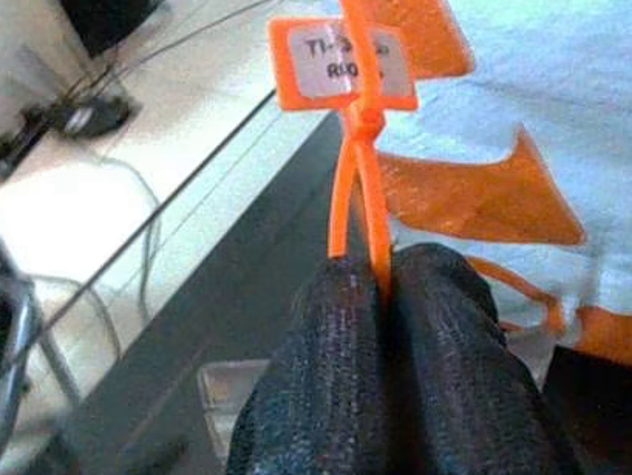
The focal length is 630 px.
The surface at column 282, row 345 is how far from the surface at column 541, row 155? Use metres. about 0.121 metres
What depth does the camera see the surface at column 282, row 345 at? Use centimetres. about 7.3 centimetres
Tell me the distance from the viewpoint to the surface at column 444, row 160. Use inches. about 7.7 inches
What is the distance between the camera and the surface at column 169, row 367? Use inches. about 11.8 inches
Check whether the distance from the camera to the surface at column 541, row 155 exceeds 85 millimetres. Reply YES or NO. YES
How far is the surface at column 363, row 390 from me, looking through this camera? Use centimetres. about 6.5 centimetres
